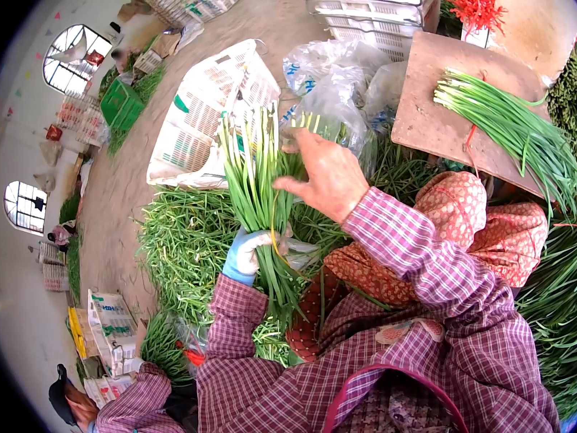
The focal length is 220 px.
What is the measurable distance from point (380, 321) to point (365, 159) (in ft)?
1.69

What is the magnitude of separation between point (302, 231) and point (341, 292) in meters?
0.34

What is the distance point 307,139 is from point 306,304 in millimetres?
381

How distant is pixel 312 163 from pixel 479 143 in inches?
14.29

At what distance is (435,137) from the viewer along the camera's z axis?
1.130 feet

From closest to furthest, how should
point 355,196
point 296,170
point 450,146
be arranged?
1. point 355,196
2. point 296,170
3. point 450,146

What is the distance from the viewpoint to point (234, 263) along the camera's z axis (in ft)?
1.15

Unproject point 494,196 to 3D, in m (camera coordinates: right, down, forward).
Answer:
(0.727, -0.068, 0.527)

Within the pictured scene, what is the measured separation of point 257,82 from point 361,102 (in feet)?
1.44

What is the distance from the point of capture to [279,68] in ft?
3.42

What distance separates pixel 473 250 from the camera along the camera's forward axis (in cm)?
37.5

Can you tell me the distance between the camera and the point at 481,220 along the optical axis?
290 millimetres

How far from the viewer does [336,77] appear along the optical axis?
0.48 meters

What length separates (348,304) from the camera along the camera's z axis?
43.2 centimetres

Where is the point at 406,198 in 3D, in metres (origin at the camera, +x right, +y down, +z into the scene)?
(0.367, -0.054, 0.618)

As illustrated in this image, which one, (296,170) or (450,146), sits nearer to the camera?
(296,170)

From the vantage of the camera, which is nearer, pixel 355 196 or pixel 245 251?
pixel 355 196

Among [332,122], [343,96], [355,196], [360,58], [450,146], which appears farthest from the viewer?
[360,58]

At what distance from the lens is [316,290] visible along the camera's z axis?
49.8 cm

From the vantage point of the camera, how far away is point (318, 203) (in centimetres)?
25.2

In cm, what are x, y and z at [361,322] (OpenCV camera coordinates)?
(13.5, 20.3, 36.9)

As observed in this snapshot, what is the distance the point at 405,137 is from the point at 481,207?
0.665 feet

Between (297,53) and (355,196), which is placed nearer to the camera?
(355,196)
